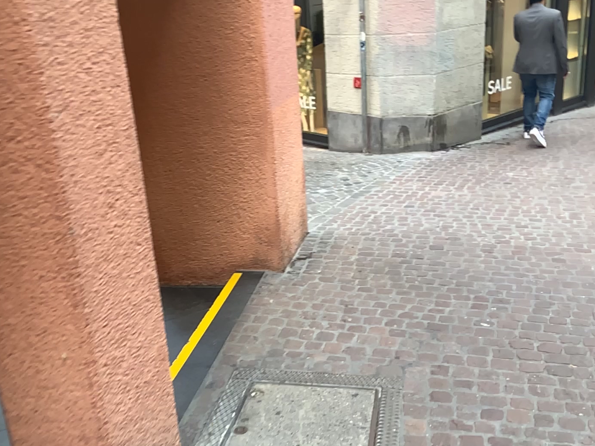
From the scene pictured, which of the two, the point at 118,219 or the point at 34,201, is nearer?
the point at 34,201

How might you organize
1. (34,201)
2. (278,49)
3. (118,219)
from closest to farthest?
(34,201), (118,219), (278,49)

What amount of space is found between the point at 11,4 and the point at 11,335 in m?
0.85

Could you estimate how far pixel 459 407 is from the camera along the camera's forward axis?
8.96ft

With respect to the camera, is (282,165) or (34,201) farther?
(282,165)

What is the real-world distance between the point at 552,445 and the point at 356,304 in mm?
1462

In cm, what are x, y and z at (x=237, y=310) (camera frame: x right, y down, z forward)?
(-33, 48, 372)

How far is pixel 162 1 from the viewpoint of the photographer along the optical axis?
3.87m

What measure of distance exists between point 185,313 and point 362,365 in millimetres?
1297

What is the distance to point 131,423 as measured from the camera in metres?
1.95

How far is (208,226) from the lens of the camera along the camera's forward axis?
169 inches

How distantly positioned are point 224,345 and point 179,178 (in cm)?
132

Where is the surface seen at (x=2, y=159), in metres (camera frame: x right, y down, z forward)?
(-0.71, -0.15, 1.62)

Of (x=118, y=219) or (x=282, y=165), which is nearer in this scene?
(x=118, y=219)

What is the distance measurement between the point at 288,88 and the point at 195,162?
760mm

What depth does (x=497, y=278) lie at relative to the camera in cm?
408

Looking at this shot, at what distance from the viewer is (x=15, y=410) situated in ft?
6.19

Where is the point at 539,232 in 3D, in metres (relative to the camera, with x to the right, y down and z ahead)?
(1.71, 0.07, 4.89)

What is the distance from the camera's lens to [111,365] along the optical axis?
5.97 ft

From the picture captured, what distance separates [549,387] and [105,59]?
2185 millimetres

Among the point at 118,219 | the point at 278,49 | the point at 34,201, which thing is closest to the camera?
the point at 34,201

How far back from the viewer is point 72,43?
1619mm

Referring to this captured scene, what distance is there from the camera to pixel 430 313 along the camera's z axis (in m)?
3.61
